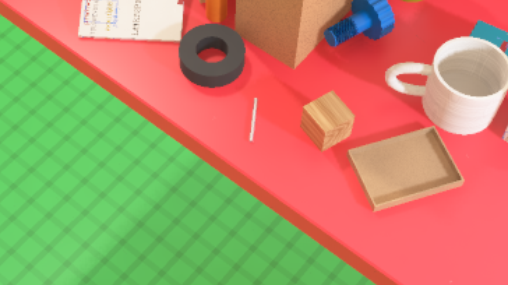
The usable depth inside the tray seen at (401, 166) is 0.8 cm.
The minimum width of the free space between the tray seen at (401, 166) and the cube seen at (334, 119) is 1.5 cm.
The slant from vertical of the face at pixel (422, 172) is 90 deg.
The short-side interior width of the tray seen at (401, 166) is 5.9 cm.
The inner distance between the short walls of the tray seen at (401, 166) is 8.4 cm.
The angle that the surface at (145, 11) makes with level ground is 16 deg.
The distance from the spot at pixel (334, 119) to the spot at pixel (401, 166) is 7.7 cm.
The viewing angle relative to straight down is 32 deg.
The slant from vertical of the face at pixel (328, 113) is 90 deg.
